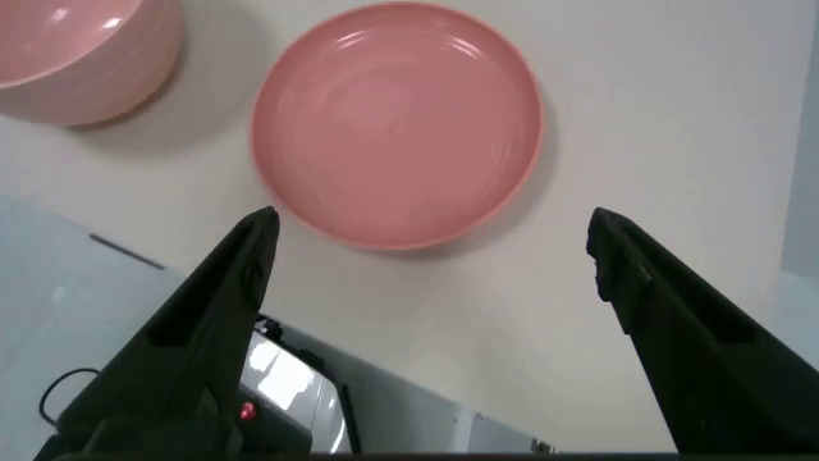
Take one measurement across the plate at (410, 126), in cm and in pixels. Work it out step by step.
Actual size ≈ 16.7 cm
Edges: (251, 126), (541, 126)
Size in the image = 541 - 251 = 290 px
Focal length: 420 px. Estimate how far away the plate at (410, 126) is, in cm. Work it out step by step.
Depth = focal length × actual size / size in the image = 420 × 16.7 / 290 = 24.2 cm
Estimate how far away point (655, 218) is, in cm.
22.0
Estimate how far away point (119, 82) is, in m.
0.227
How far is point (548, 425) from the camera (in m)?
0.190
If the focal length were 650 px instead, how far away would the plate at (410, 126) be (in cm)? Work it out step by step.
Depth = focal length × actual size / size in the image = 650 × 16.7 / 290 = 37.4 cm
